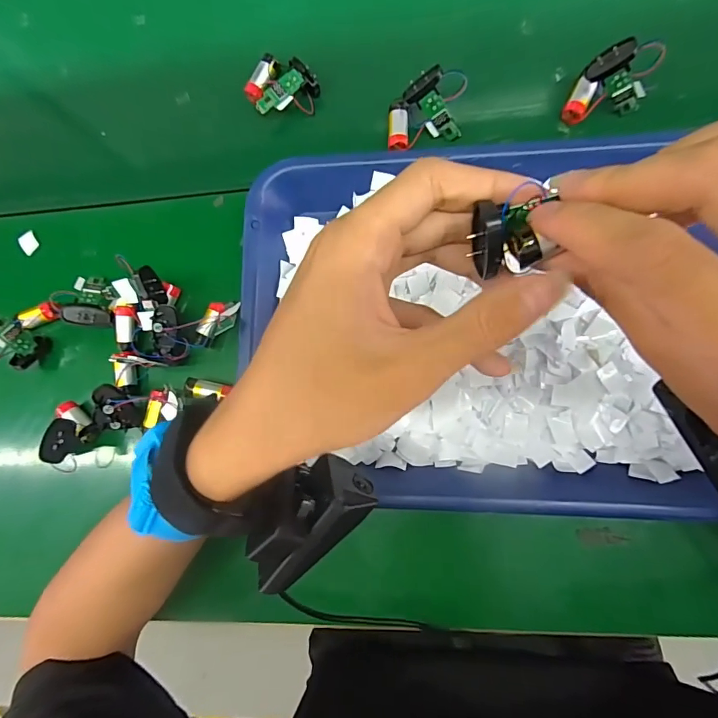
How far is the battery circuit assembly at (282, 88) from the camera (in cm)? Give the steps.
Opposite edges: (244, 88), (320, 88)
Physical span ≈ 6.3 cm
Span in the image = 320 − 244 = 76 px
Focal length ≈ 440 px
Distance from the camera = focal length × physical span / span in the image = 440 × 6.3 / 76 = 36.5 cm
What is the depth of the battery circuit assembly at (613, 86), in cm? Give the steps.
Opposite edges: (561, 121), (665, 46)
Physical span ≈ 9.3 cm
Span in the image = √((665 − 561)² + (121 − 46)²) = 128 px
Distance from the camera = focal length × physical span / span in the image = 440 × 9.3 / 128 = 32.0 cm
